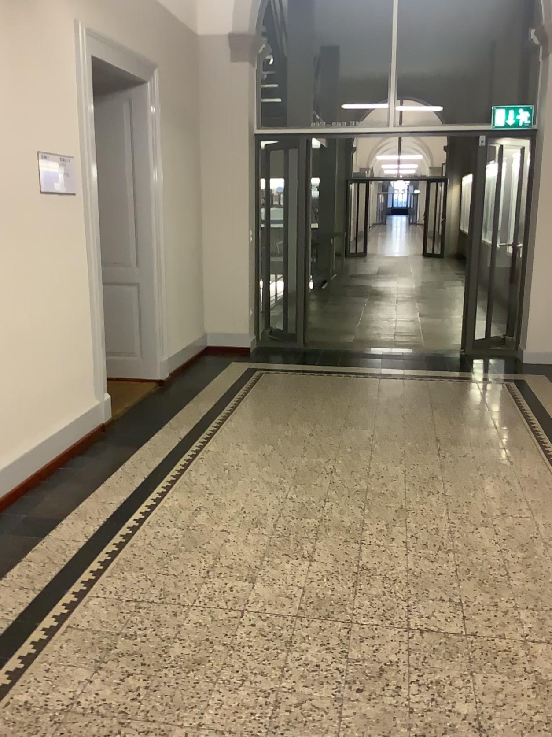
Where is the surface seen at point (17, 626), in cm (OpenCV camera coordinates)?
(-91, 91, 251)

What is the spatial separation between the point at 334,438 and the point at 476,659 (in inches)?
87.1

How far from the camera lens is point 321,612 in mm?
2606

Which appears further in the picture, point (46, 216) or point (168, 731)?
point (46, 216)

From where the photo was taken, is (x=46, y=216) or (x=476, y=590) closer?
(x=476, y=590)

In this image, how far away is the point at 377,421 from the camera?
4.81 m

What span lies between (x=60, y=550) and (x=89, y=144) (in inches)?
99.3

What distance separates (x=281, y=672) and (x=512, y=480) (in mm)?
2018

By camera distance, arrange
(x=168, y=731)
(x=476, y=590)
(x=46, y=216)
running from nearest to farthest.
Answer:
(x=168, y=731) → (x=476, y=590) → (x=46, y=216)

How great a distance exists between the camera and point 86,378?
14.6ft

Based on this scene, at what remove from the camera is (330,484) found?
3787mm

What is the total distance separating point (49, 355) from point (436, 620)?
8.15ft

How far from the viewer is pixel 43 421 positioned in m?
3.87

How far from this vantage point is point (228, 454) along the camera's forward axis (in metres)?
4.20

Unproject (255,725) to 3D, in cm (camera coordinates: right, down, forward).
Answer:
(-6, 104, 208)

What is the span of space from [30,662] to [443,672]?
134 centimetres

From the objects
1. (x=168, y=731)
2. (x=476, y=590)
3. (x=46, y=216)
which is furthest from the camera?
(x=46, y=216)

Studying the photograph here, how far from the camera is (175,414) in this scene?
4903mm

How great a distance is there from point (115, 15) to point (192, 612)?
153 inches

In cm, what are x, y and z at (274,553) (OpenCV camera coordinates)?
(-1, 80, 305)

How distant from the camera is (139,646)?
241 centimetres

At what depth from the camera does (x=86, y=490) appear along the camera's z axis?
12.0 feet

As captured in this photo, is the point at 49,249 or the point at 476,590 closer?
the point at 476,590
